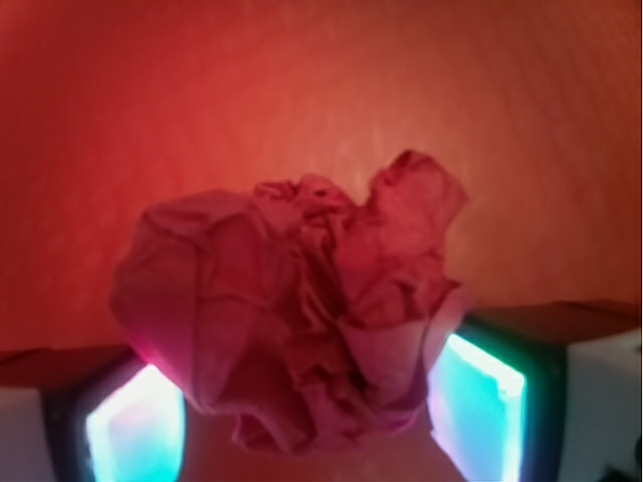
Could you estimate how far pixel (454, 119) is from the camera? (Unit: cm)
8.3 centimeters.
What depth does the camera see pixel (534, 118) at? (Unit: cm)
8.2 centimeters.
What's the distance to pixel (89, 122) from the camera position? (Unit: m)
0.086 meters.
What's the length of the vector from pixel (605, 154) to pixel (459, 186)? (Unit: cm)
4.3 centimeters.
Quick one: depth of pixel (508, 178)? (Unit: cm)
8.2 centimeters.
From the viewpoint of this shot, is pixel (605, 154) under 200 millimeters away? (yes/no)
Yes.
